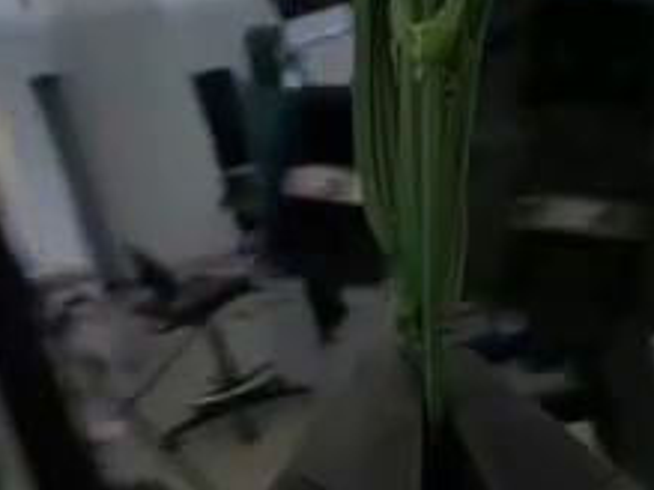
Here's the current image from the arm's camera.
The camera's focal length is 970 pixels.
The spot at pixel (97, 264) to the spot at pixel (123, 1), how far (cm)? 155
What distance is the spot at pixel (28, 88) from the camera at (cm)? 556
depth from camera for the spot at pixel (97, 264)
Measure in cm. 575
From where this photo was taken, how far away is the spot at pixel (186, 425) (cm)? 422
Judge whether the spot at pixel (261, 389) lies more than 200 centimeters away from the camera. Yes
